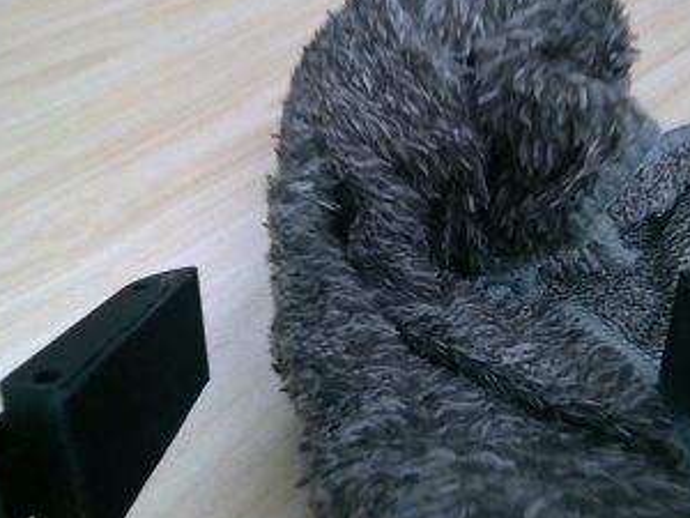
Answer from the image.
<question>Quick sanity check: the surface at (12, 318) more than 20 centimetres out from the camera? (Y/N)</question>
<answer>N</answer>
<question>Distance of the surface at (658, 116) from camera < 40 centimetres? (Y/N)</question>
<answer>Y</answer>
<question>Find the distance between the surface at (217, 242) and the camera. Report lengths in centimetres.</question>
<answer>approx. 15.6 centimetres</answer>
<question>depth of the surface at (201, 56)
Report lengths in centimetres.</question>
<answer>approx. 19.0 centimetres</answer>
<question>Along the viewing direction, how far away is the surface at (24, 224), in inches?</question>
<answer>approx. 6.4 inches</answer>
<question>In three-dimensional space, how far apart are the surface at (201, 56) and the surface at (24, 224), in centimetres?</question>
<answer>approx. 8.4 centimetres</answer>
